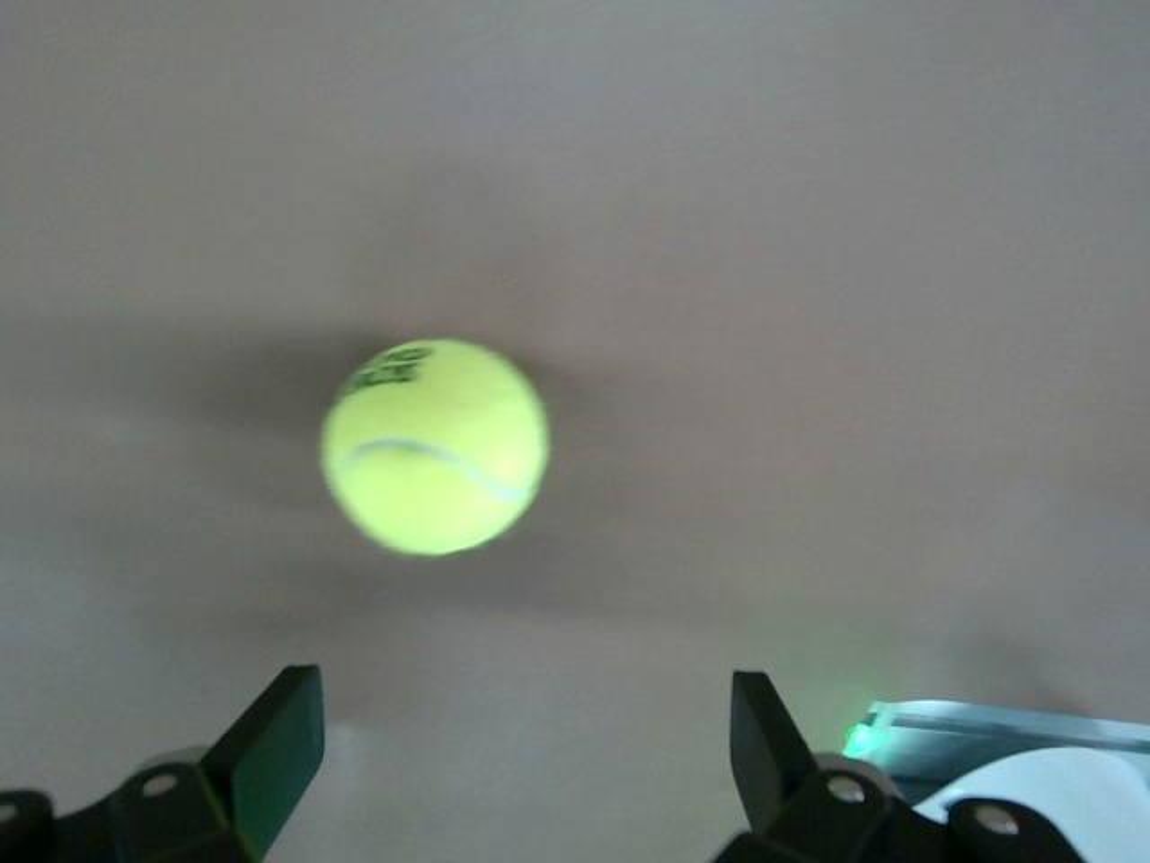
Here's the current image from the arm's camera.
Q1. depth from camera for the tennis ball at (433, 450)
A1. about 19.2 centimetres

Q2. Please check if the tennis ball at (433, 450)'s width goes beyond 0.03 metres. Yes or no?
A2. yes

